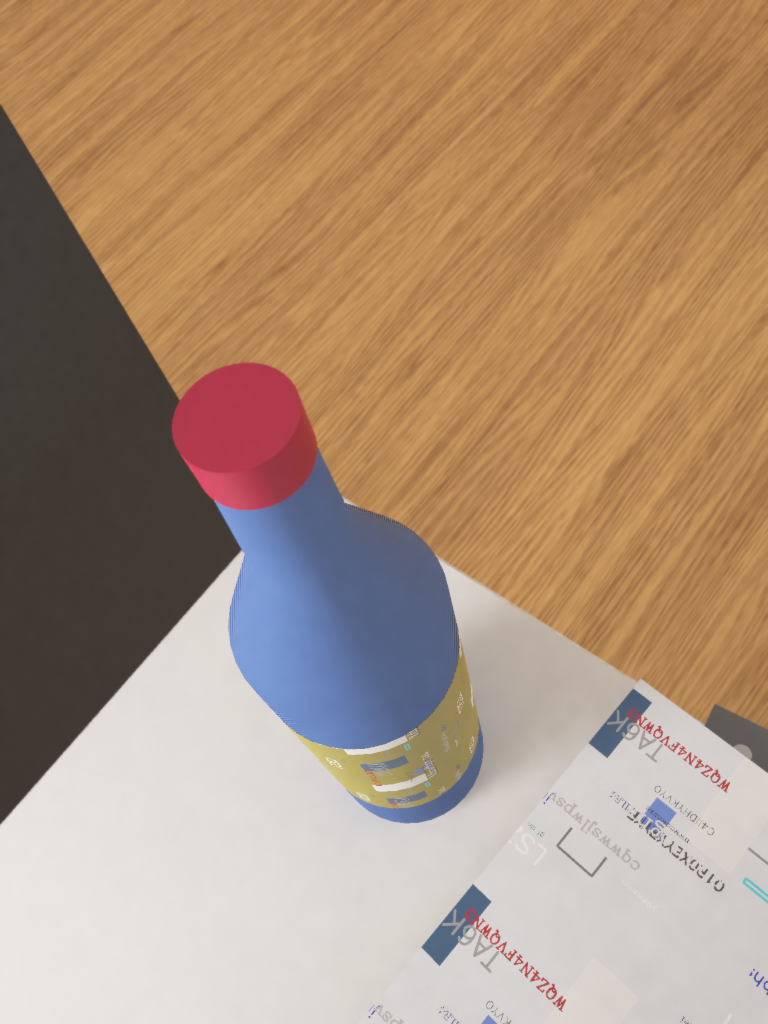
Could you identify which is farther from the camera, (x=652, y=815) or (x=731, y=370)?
(x=731, y=370)

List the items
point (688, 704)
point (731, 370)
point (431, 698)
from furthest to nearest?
point (731, 370) > point (688, 704) > point (431, 698)

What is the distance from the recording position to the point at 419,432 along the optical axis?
5.144 ft

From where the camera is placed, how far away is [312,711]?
0.283 meters

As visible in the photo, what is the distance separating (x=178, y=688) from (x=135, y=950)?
0.131 metres

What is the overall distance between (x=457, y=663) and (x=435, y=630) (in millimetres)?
42

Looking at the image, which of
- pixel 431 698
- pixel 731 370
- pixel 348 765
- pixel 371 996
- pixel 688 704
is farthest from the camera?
pixel 731 370

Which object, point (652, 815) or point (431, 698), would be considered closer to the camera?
point (431, 698)

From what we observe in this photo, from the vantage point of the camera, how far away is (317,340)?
5.586 feet

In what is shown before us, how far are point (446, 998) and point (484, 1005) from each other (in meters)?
0.017

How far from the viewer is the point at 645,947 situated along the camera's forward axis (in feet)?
1.286

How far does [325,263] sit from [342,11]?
81.7 centimetres

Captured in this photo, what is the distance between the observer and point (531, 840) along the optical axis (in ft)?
1.377

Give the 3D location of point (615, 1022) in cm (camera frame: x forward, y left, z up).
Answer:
(38.0, -9.8, -21.6)

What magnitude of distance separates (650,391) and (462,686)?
129.2cm

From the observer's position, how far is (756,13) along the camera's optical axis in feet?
6.392

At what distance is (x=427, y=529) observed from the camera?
58.07 inches

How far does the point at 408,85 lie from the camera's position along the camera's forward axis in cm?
201.4

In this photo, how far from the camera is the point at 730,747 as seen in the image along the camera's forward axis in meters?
0.426

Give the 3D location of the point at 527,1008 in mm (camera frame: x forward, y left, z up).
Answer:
(388, -62, -214)

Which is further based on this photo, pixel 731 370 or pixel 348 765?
pixel 731 370

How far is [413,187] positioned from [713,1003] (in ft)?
5.647

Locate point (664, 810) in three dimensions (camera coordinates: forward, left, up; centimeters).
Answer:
(41.7, -13.0, -13.8)
